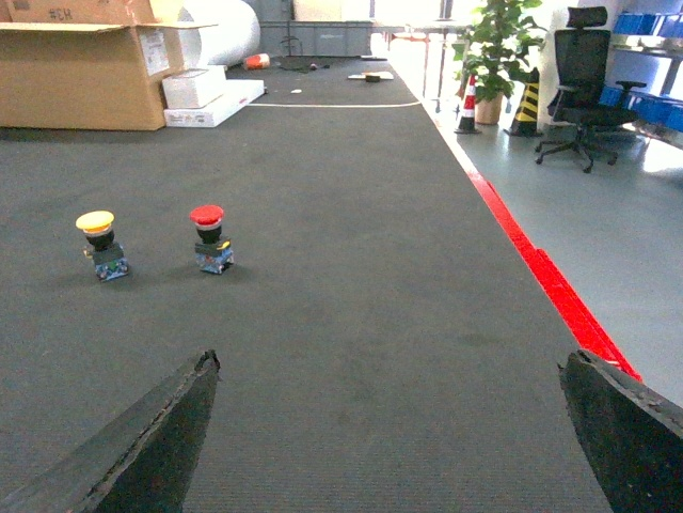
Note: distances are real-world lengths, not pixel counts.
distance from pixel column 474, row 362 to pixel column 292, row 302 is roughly 0.206 metres
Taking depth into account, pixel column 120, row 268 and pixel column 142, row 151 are 0.580 metres apart.
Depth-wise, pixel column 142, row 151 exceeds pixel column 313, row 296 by 0.496 metres.
